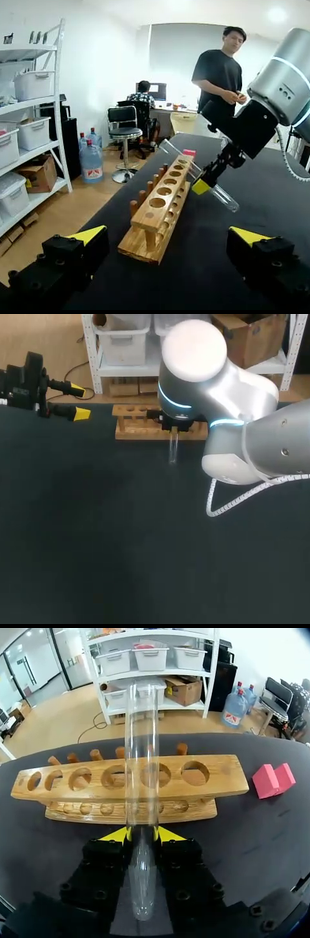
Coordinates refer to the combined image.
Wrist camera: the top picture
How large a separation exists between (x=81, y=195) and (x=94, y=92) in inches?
60.34

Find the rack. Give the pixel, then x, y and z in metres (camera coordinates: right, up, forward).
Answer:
(157, 210), at (0.003, -0.070, 0.205)

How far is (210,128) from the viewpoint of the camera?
0.273 metres

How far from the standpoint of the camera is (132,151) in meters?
2.735

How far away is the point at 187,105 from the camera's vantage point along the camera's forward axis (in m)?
2.838

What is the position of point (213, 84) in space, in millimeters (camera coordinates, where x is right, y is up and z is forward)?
(413, 520, 1083)

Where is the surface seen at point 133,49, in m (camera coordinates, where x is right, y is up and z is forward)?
(-0.452, 2.091, 2.791)

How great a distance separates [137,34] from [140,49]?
1.262 feet

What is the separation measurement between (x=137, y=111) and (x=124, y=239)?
2.120 m

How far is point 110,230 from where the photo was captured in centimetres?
26.7

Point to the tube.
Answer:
[221,196]

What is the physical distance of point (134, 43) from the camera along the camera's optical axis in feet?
9.033

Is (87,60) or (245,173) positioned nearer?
(245,173)

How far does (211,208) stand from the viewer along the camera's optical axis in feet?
1.091

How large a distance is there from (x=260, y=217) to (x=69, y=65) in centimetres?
233.0

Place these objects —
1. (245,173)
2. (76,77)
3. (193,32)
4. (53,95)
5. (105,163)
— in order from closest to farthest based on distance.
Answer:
(245,173) < (53,95) < (76,77) < (105,163) < (193,32)

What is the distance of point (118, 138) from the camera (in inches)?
65.10

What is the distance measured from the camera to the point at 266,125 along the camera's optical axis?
0.210 meters

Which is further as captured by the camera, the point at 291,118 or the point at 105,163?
the point at 105,163

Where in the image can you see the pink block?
(189, 153)
